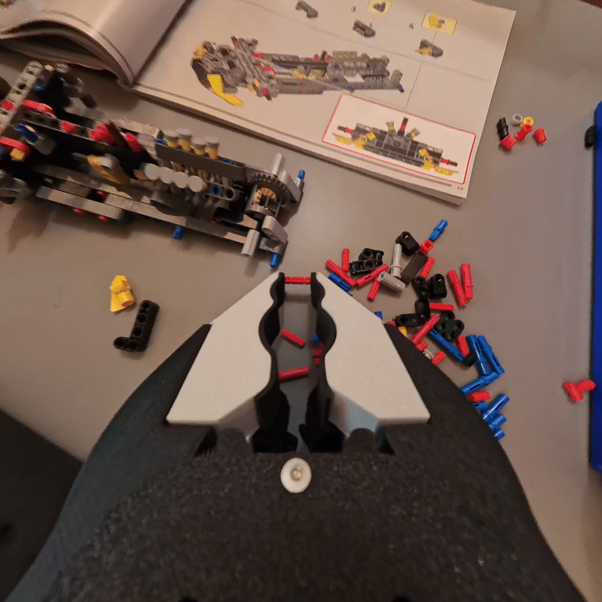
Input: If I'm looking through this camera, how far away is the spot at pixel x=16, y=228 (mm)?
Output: 170 mm
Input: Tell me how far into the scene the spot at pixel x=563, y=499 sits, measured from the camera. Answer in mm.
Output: 140 mm
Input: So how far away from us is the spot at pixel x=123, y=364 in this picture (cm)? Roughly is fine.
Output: 15 cm
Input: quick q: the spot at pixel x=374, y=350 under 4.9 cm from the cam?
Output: no
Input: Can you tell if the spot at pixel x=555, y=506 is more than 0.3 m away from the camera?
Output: no
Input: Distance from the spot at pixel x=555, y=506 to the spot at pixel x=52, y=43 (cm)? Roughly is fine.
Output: 45 cm
